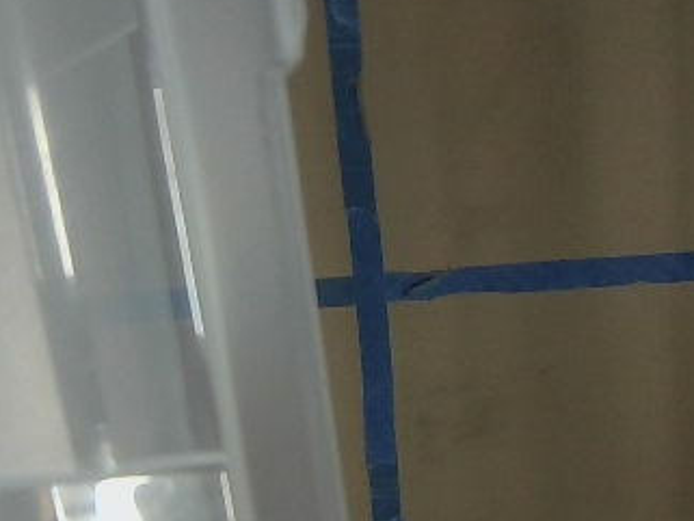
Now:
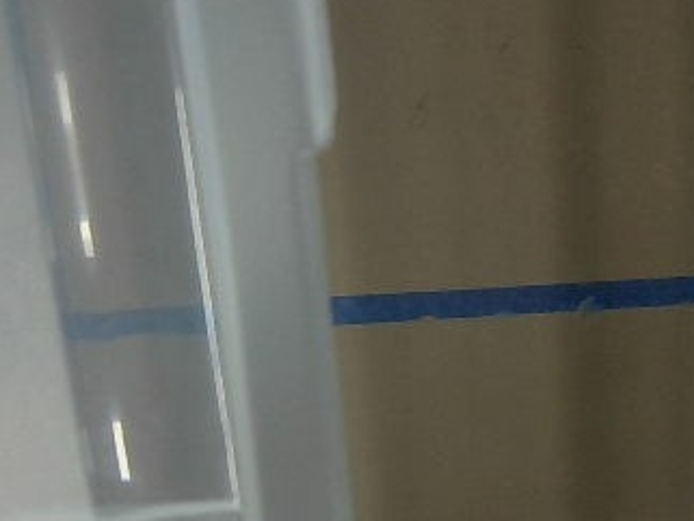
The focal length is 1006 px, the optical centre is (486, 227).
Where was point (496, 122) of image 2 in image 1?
out of view
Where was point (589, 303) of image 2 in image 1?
out of view
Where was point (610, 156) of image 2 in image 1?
out of view
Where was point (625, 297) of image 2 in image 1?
out of view
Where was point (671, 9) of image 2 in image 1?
out of view
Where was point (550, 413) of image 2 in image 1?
out of view
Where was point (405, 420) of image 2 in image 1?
out of view
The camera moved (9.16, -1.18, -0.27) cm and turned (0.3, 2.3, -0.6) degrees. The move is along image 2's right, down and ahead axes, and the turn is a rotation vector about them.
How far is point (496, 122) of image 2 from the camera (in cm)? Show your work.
Same point in image 1: out of view, so can't triangulate
Depth ~ 31.7 cm
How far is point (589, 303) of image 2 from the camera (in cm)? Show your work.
Same point in image 1: out of view, so can't triangulate
Depth ~ 33.6 cm
